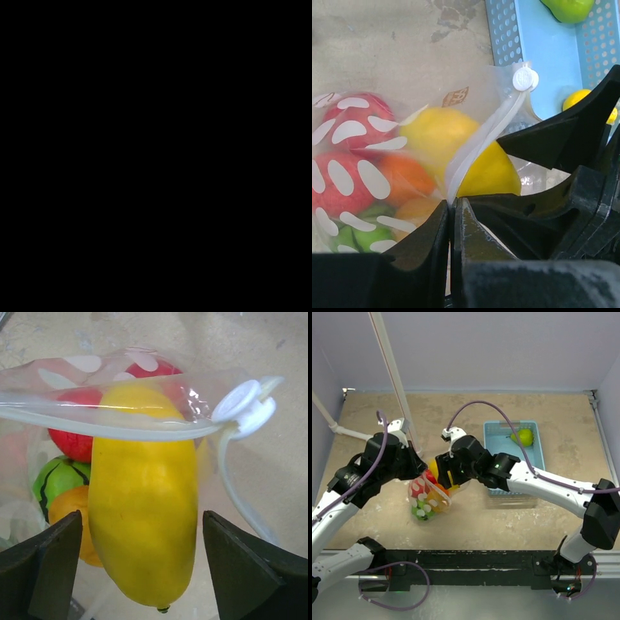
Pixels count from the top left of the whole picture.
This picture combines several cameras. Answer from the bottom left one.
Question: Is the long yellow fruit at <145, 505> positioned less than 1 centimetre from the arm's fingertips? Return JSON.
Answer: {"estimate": false}

